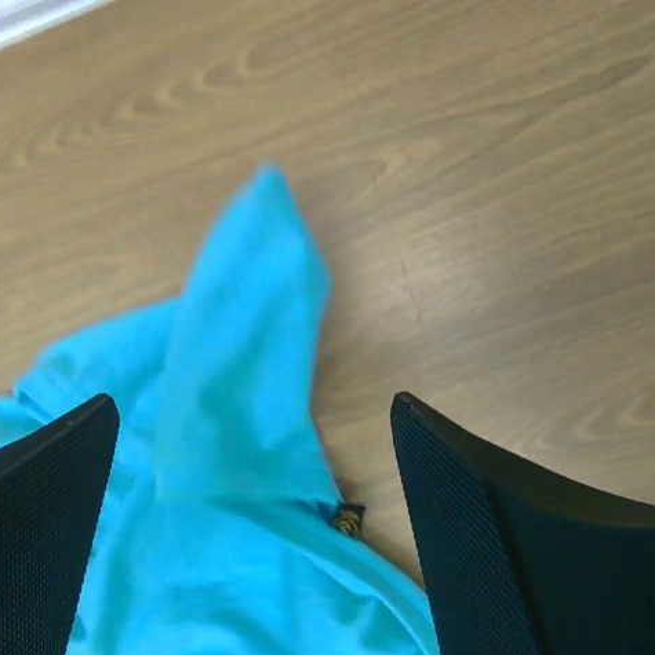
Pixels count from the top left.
Would you need to slide right to line up with the turquoise cloth at (221, 561)?
no

remaining end effector advance to the turquoise cloth at (221, 561)? Answer in a sentence.
The fingertips would come level with the turquoise cloth at (221, 561) after a forward move of 0.6in.

